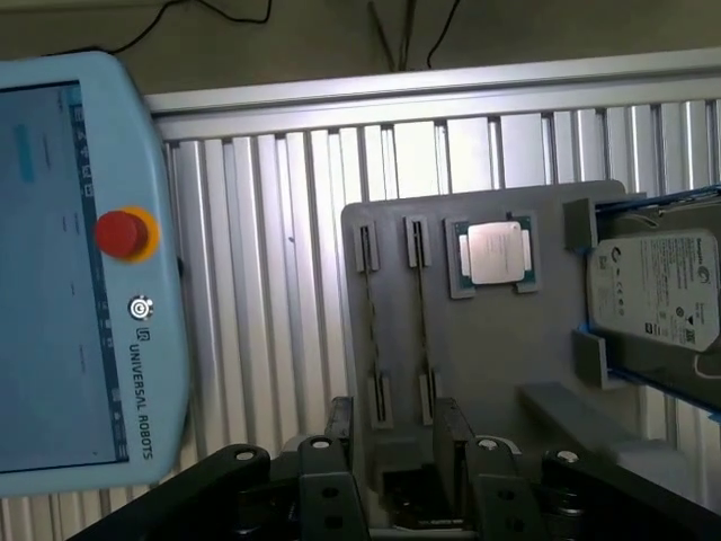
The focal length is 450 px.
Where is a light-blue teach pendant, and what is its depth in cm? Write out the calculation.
Location: (79, 282)
Edge pixels: (94, 52), (94, 488)
Apparent span = 488 - 52 = 436 px
Physical span ≈ 29.6 cm
Distance from the camera = focal length × physical span / apparent span = 450 × 29.6 / 436 = 30.6 cm
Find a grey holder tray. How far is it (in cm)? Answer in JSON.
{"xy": [483, 361], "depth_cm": 32.5}
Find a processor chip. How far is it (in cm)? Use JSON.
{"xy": [493, 254], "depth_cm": 31.0}
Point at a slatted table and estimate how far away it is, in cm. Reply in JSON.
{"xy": [282, 224], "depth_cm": 33.6}
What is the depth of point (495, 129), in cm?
33.0
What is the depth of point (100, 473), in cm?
30.4
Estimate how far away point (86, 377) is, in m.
0.30
